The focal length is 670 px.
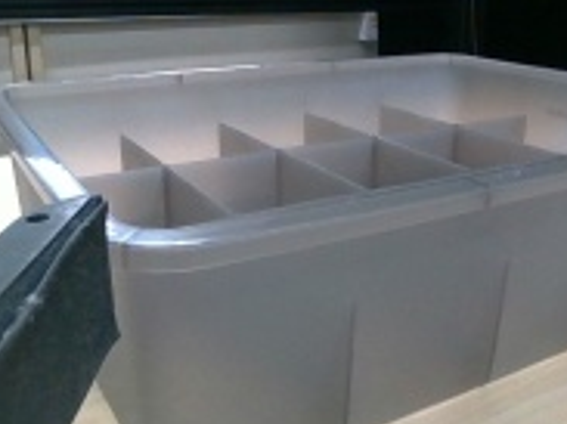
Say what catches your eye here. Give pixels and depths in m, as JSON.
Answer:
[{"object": "bin", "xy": [382, 221], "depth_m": 0.168}]

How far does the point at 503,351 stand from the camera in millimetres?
227

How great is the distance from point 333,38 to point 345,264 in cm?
138.3

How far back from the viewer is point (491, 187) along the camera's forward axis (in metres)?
0.182

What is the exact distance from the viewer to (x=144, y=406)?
0.576ft

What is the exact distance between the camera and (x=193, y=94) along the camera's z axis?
0.384 meters

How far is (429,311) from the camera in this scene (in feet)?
0.655

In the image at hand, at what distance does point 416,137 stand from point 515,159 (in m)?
0.055

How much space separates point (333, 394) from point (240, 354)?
3.7 centimetres

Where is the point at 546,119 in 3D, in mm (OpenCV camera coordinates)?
(158, -56, 397)

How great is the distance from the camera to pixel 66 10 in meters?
1.178

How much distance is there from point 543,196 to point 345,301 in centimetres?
7.4

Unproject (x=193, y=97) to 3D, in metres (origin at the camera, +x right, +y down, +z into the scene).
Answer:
(-0.051, -0.066, 0.384)

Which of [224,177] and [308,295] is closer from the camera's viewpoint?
[308,295]

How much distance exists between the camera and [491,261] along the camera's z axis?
20.5 centimetres

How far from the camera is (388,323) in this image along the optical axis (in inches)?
7.60

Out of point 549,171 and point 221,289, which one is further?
point 549,171

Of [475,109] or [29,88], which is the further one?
[475,109]
